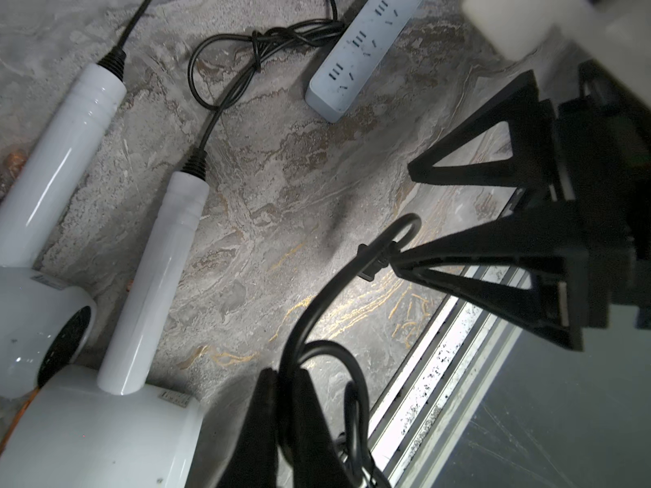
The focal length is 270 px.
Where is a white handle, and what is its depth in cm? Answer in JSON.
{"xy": [129, 358], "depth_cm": 20.3}
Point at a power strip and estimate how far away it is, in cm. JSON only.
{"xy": [338, 82], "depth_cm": 26.3}
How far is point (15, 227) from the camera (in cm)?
19.4
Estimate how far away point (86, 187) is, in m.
0.24
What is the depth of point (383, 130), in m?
0.29
